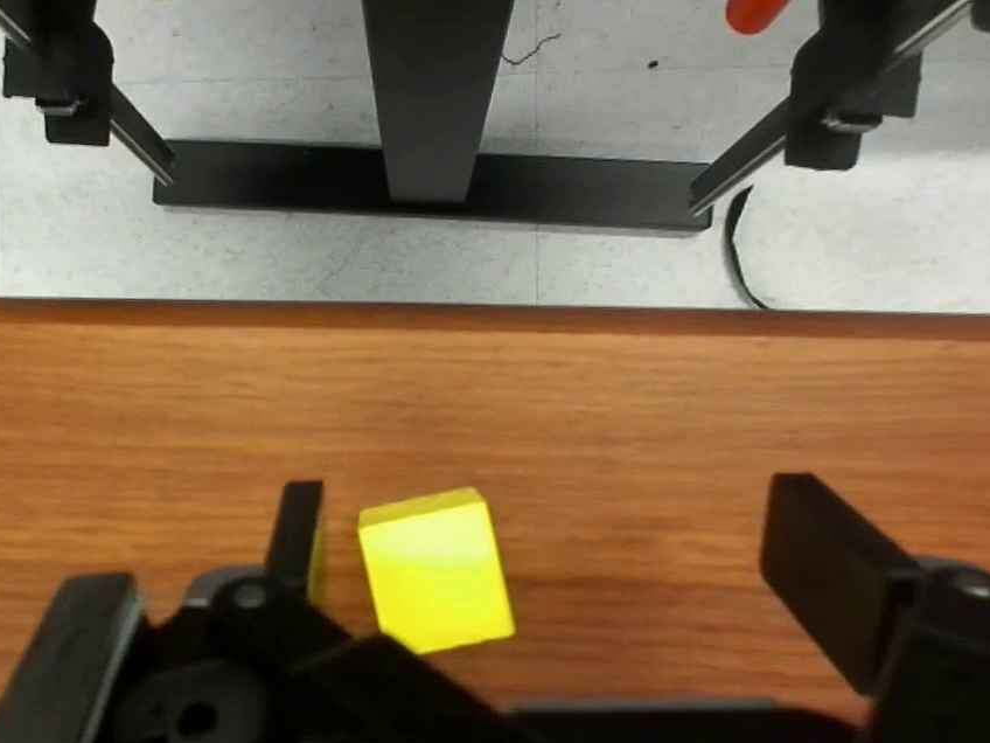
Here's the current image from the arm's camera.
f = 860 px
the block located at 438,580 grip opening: 0.033 m
